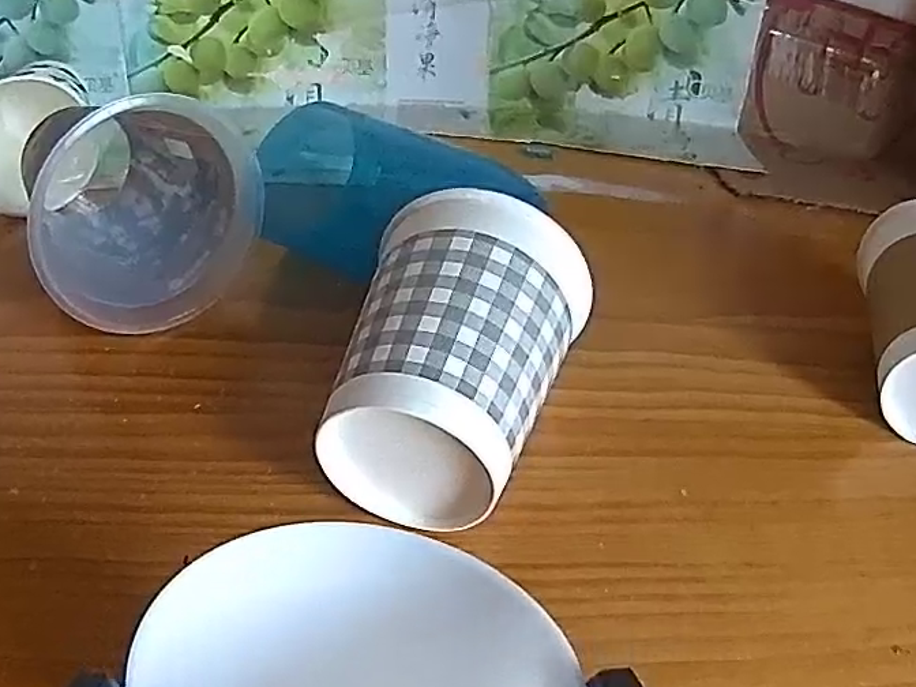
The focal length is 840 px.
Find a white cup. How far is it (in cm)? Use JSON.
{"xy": [477, 307], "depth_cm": 22.2}
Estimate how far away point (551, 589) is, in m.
0.230
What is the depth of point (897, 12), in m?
0.371
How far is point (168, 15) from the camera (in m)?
0.418
